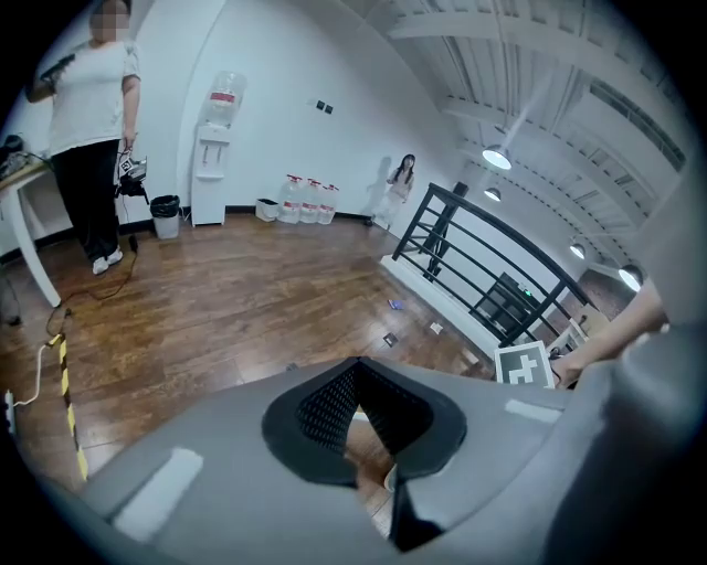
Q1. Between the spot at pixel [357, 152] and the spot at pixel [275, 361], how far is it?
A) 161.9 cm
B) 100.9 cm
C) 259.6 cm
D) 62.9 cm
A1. C

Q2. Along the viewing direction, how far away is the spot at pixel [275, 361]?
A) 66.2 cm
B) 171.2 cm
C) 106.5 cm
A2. A

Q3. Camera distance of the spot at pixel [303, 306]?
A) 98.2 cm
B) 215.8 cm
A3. A

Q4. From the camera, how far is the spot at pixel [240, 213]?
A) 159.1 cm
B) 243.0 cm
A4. A

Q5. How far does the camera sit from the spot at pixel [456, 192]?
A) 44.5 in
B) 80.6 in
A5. B

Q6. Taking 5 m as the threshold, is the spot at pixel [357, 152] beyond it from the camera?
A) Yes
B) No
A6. B

